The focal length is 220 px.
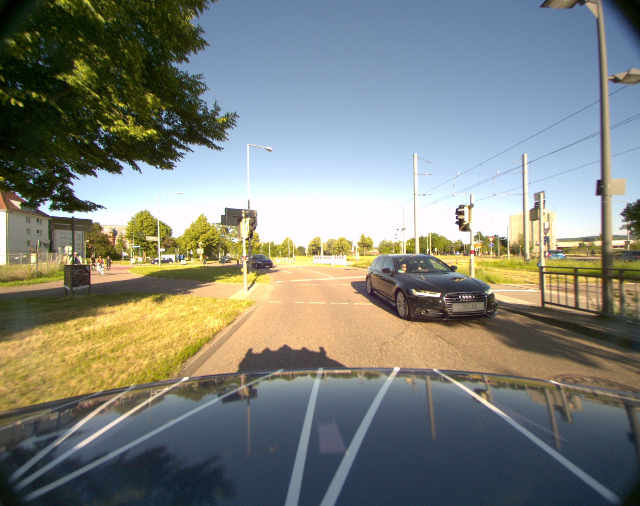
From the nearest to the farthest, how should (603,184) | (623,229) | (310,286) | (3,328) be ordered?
1. (603,184)
2. (3,328)
3. (310,286)
4. (623,229)

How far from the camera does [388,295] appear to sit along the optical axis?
5985 mm

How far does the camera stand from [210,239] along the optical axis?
5685cm

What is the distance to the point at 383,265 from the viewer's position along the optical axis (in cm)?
706

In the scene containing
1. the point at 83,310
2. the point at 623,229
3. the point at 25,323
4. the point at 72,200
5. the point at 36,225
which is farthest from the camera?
the point at 36,225

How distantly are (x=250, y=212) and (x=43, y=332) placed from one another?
12629mm

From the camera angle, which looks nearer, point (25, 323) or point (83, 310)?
point (25, 323)

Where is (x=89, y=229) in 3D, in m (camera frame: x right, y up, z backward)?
(-8.87, 0.98, -8.58)

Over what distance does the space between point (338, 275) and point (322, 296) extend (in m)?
7.15

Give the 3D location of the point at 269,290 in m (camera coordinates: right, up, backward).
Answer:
(-2.50, -1.65, -10.76)

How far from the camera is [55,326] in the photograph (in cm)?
520

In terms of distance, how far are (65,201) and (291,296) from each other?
8.00 meters

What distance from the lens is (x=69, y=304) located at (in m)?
7.99

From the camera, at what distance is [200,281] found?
1387 centimetres

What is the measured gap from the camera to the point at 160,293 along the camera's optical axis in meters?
10.00

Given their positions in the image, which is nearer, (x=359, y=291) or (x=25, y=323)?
(x=25, y=323)

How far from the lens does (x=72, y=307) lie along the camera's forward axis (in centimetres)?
741

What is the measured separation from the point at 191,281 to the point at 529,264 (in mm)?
23526

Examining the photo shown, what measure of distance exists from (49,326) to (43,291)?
8.69 metres

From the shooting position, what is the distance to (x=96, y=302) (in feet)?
27.5

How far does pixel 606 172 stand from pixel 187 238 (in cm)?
6219

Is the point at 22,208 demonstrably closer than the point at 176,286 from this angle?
Yes

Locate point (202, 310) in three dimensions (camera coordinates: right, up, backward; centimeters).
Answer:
(-346, -159, -656)
